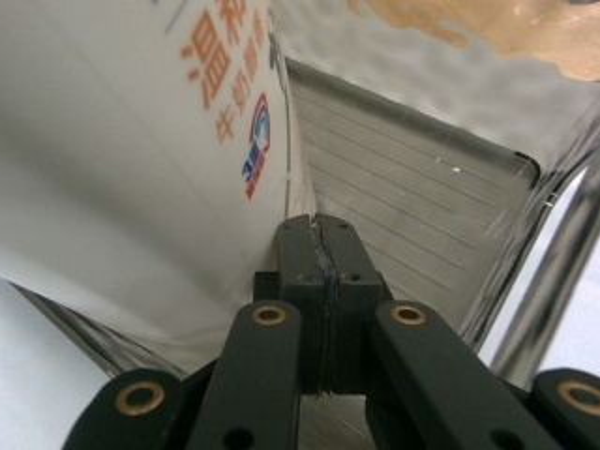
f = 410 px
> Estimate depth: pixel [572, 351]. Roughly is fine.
around 6 in
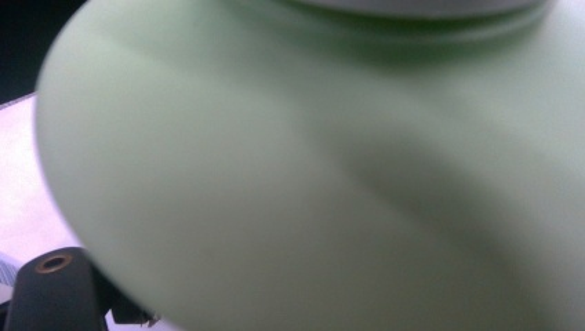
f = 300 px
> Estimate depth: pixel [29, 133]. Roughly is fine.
around 12 in
